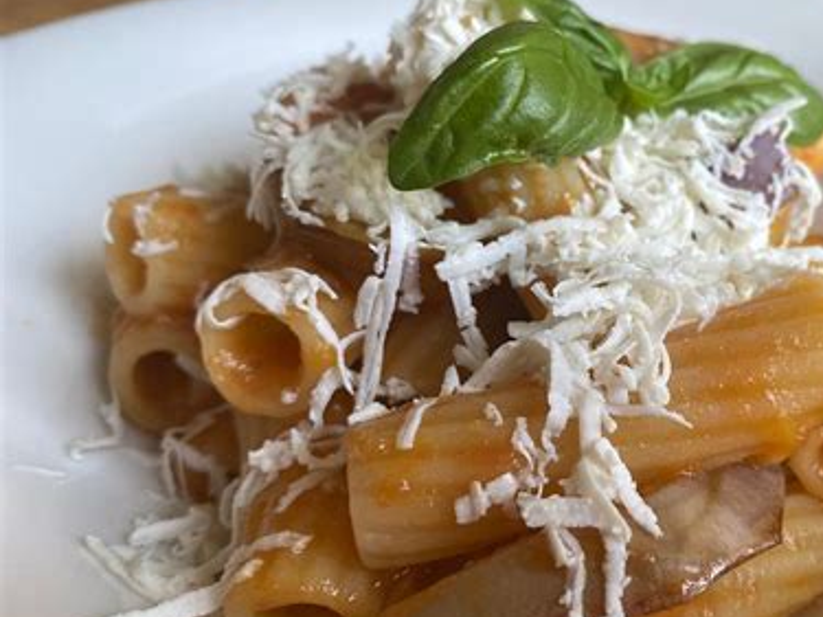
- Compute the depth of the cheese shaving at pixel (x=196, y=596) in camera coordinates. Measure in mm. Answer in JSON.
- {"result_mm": 217}
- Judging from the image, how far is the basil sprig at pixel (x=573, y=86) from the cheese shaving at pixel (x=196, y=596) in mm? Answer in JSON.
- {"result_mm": 66}
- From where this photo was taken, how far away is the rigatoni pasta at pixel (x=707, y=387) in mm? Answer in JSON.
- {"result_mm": 211}
